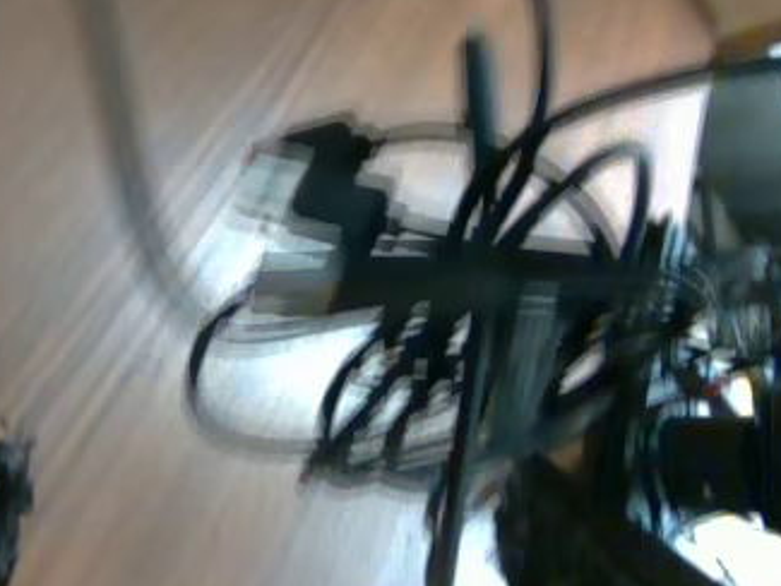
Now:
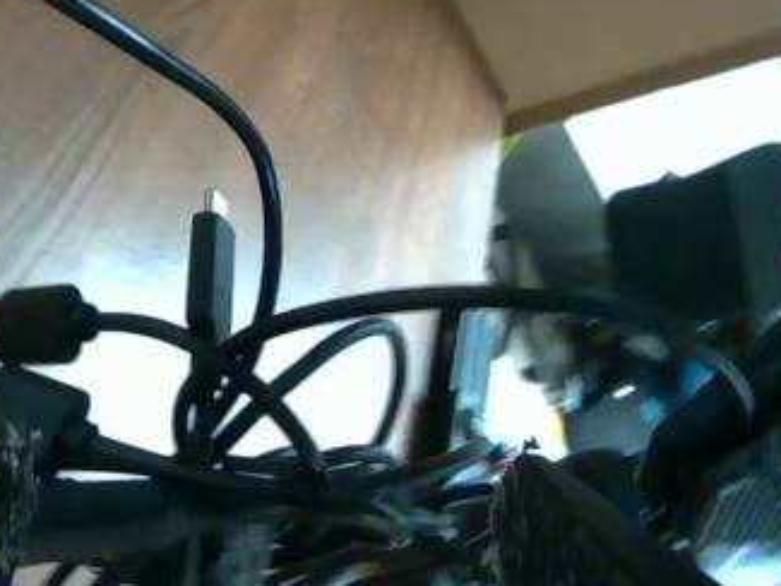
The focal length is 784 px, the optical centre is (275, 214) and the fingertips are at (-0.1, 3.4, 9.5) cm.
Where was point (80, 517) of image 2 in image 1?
[395, 277]
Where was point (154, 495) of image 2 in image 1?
[456, 262]
